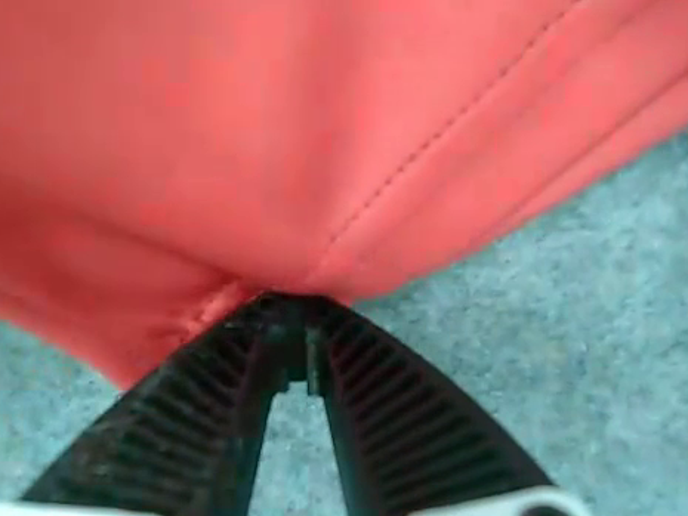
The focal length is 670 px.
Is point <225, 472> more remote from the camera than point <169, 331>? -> No.
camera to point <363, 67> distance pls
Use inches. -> It's 4.6in away.
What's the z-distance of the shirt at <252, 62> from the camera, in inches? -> I'd say 4.7in.
